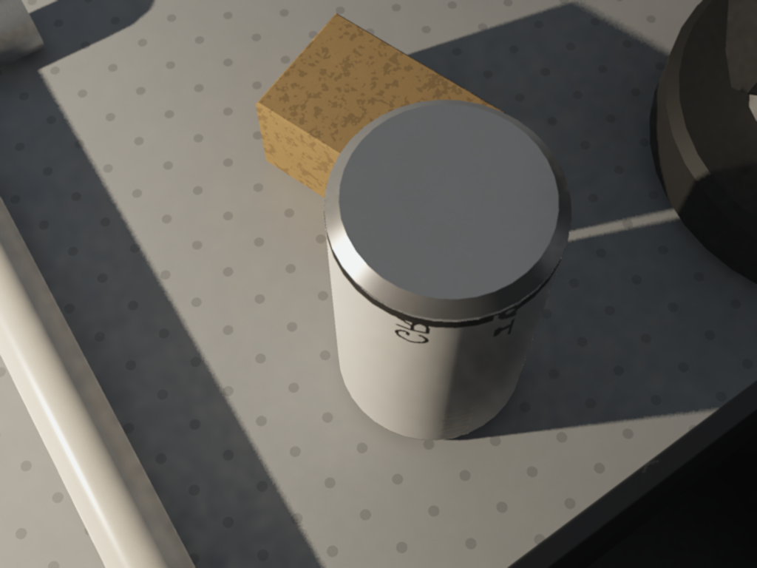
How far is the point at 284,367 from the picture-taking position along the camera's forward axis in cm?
40.3

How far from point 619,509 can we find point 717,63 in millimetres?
250

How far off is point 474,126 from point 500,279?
0.150 ft

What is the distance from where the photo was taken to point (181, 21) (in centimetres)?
46.3

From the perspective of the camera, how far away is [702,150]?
39.8cm

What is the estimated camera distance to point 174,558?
354mm

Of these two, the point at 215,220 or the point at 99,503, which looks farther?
the point at 215,220

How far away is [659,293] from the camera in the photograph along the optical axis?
0.414 m

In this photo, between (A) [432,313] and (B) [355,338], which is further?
(B) [355,338]

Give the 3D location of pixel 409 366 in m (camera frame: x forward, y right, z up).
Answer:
(0.320, 0.009, -0.024)

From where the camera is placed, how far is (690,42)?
41.7 cm

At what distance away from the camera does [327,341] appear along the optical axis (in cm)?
40.7

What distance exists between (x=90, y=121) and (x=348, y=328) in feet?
0.575

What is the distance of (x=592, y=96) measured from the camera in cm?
44.9

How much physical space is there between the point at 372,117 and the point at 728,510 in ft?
0.603

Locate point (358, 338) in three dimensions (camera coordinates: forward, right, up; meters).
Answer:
(0.325, -0.006, -0.016)

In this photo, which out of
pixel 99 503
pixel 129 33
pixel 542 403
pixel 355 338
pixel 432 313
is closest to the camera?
pixel 432 313
